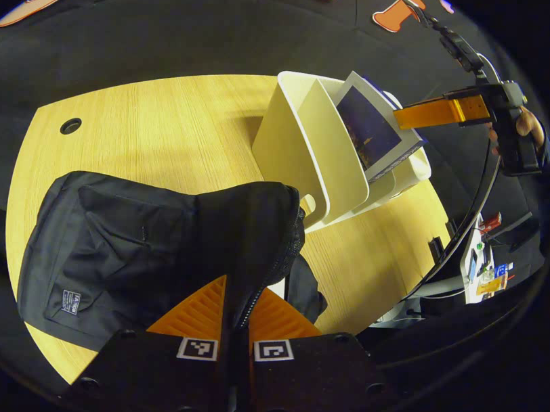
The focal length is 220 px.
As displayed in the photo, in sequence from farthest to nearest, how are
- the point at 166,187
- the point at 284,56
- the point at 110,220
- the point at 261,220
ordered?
the point at 284,56 → the point at 166,187 → the point at 110,220 → the point at 261,220

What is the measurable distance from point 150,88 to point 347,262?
0.667 meters

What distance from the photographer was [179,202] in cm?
30.9

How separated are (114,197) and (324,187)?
0.976 ft

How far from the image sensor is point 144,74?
0.378m

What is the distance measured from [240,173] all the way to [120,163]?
23.5 cm

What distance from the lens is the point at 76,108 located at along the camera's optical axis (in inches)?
12.81

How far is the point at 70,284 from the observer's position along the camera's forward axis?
0.610ft

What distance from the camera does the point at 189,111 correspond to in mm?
422

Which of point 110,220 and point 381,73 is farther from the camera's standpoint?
point 381,73

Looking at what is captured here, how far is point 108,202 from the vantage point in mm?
255

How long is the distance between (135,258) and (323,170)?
348 millimetres

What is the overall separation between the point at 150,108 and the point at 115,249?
0.370 m

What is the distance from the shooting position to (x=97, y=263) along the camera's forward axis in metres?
0.228

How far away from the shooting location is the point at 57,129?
0.290 m

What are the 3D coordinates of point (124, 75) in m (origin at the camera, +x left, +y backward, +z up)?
(0.354, -0.348, 0.376)

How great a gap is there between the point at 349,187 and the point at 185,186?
0.276m

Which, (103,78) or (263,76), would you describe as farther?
(263,76)

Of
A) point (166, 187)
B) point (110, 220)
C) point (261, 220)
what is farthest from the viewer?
point (166, 187)

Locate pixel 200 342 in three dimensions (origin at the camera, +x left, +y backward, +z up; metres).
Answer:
(0.026, -0.065, -0.061)

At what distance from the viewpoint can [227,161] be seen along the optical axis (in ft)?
1.320

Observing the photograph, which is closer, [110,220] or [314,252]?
[110,220]

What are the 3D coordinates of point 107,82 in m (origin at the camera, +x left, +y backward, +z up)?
(0.405, -0.338, 0.361)
